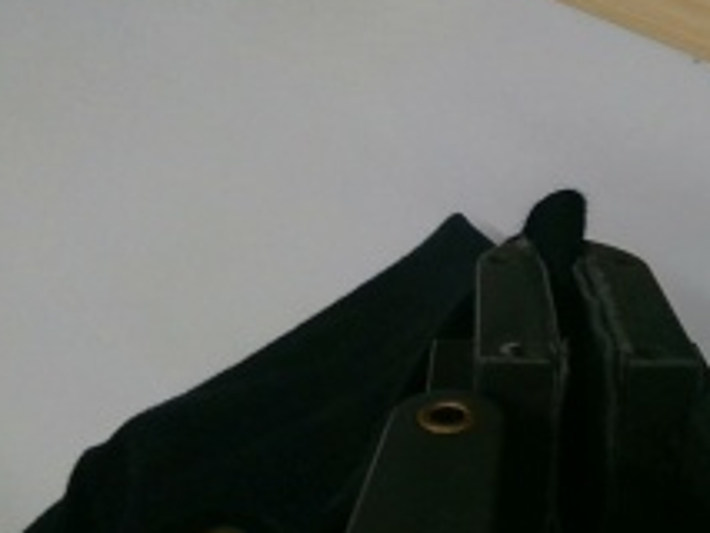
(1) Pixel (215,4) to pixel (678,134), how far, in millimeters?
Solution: 243 millimeters
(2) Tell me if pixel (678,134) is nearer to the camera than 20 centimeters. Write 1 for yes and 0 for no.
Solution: 0
